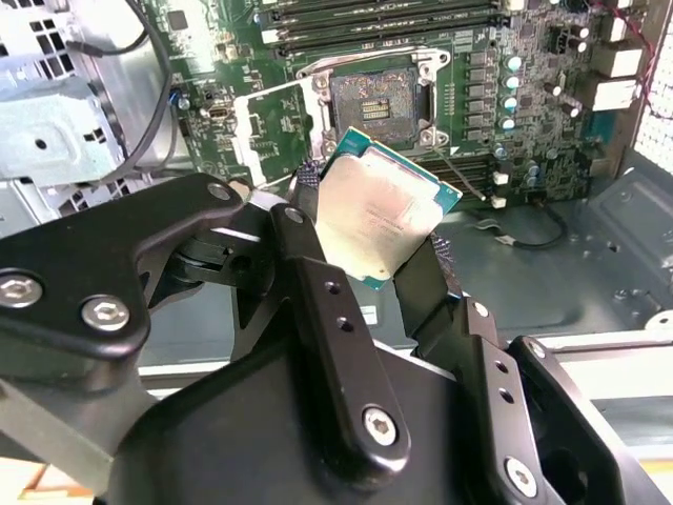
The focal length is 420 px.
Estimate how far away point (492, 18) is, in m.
0.257
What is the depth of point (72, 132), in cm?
22.5
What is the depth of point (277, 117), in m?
0.300
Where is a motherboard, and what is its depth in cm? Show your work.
Position in the image: (487, 89)
Endpoints: (175, 104), (629, 104)
Size in pixels = 629 - 175 = 454 px
Actual size ≈ 30.0 cm
Depth = focal length · actual size / size in pixels = 420 · 30.0 / 454 = 27.8 cm
